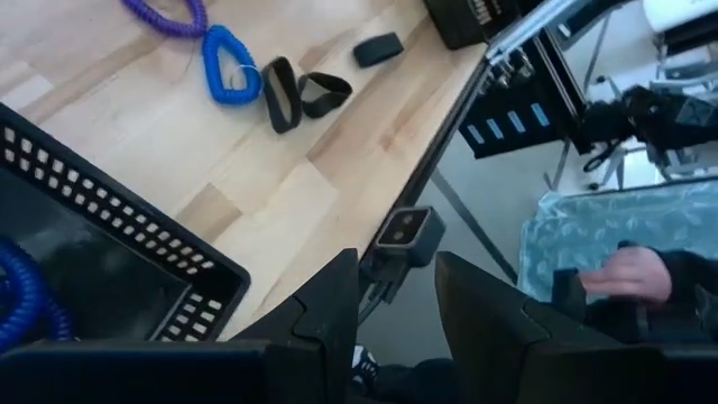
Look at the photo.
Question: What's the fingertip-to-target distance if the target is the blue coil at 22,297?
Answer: Measured at the fingertips, my distance to the blue coil at 22,297 is 18.0 cm.

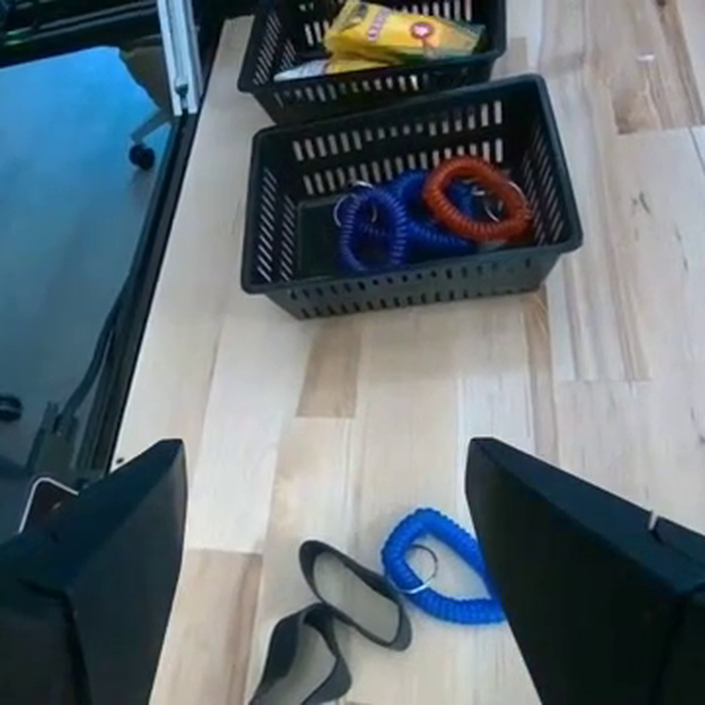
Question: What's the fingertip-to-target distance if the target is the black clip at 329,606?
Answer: Measured at the fingertips, my distance to the black clip at 329,606 is 18.3 cm.

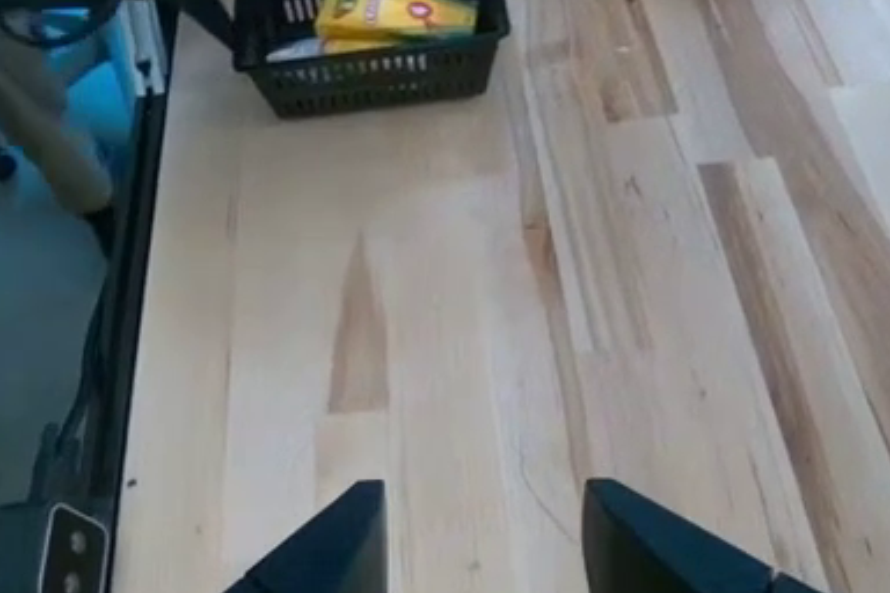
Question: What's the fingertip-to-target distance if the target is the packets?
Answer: Measured at the fingertips, my distance to the packets is 42.4 cm.

